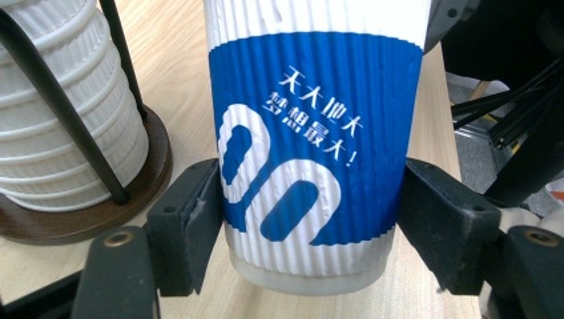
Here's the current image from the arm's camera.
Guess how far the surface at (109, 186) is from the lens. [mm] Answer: 143
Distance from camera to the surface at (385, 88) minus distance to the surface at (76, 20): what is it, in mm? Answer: -40
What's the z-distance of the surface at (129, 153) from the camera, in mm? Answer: 156
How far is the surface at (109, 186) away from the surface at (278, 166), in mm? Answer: 117
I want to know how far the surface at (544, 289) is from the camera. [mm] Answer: 45
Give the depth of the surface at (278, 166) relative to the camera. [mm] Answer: 64
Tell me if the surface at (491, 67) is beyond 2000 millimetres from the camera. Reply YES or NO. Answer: NO
